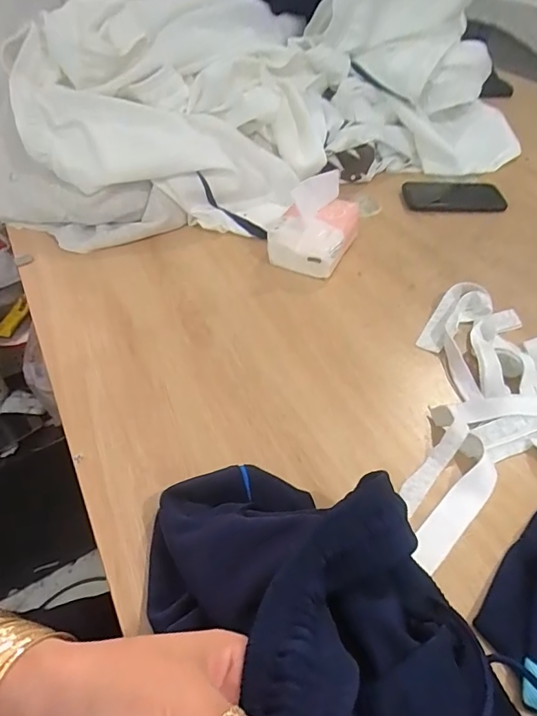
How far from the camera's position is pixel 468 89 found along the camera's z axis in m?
0.808

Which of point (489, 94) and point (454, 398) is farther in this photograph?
point (489, 94)

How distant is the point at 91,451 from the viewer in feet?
1.432

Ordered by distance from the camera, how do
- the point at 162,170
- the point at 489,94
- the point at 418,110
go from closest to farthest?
1. the point at 162,170
2. the point at 418,110
3. the point at 489,94

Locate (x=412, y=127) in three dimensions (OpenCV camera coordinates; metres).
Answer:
(0.250, -0.400, 0.816)

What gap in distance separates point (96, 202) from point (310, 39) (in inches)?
17.06

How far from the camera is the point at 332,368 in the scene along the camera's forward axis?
497 millimetres

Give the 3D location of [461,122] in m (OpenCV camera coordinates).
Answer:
(0.350, -0.428, 0.854)

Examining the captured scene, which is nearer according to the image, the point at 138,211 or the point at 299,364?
the point at 299,364

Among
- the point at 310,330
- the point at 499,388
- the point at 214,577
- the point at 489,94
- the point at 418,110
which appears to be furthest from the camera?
the point at 489,94

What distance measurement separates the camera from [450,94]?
31.11 inches

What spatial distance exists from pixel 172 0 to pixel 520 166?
0.617 m

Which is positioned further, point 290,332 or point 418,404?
point 290,332

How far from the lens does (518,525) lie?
38.6 centimetres

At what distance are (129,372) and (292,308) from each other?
0.205 m

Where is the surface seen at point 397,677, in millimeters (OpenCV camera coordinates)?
(63, 156, 230)

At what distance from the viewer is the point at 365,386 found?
1.591ft

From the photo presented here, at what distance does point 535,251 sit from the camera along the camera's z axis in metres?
0.654

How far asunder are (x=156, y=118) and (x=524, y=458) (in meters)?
0.608

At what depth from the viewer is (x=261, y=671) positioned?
190 mm

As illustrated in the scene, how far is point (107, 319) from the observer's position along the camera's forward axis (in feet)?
1.839

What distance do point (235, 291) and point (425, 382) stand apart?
25.6 cm

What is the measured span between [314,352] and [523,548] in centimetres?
25.9
